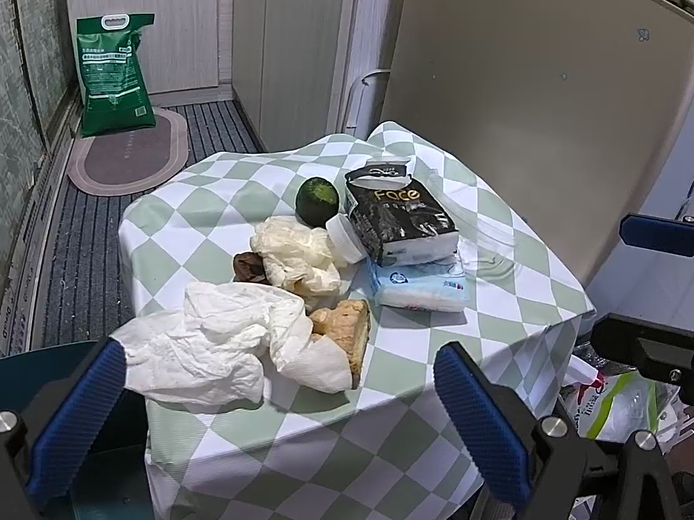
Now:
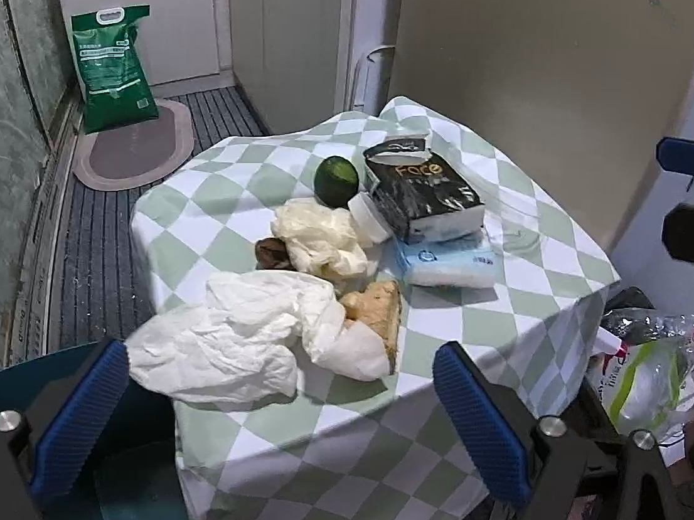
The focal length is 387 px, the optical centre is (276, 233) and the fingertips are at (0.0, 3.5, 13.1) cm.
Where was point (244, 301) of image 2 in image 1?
[218, 310]
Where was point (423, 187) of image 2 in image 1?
[400, 211]
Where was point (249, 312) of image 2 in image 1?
[222, 321]
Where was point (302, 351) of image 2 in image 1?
[269, 360]
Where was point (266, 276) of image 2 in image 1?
[242, 288]
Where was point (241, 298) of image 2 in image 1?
[216, 307]
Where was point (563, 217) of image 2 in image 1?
[540, 247]
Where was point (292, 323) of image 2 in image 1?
[261, 334]
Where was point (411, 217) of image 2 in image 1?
[385, 240]
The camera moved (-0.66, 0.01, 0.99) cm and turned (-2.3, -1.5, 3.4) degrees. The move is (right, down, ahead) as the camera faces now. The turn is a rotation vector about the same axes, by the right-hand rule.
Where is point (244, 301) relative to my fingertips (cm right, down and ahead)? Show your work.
Same point in image 1: (218, 310)
Lens distortion: too large to triangulate
Depth ≈ 17.7 cm
Right of the camera = (x − centre x) × depth ÷ focal length = (244 − 276) × 17.7 ÷ 387 = -1.5 cm
Down from the camera = (y − centre y) × depth ÷ focal length = (301 − 233) × 17.7 ÷ 387 = 3.1 cm
From the fingertips = (right, down, depth) − fingertips = (-1.5, 3.1, 17.7) − (0.0, 3.5, 13.1) = (-1.5, -0.4, 4.6) cm
Between the fingers? no
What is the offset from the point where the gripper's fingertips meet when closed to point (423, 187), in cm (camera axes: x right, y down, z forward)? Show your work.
Same point in image 1: (400, 211)
Lens distortion: too large to triangulate
Depth ≈ 21.2 cm
Right of the camera ≈ 8.6 cm
Down from the camera ≈ -2.7 cm
From the fingertips = (right, down, depth) − fingertips = (8.6, -2.7, 21.2) − (0.0, 3.5, 13.1) = (8.6, -6.2, 8.1) cm
Between the fingers? no
